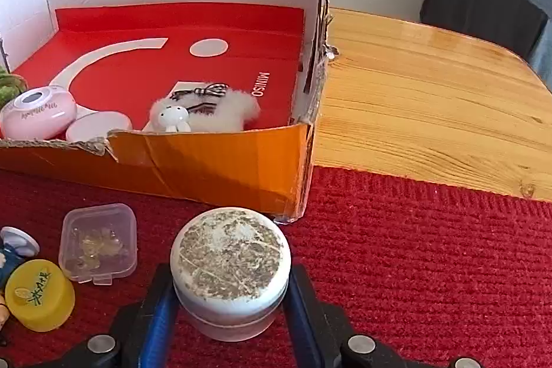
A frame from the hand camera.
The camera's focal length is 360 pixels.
range the round white-lidded container at (229,259) to the yellow lid at (40,294): 8.4 cm
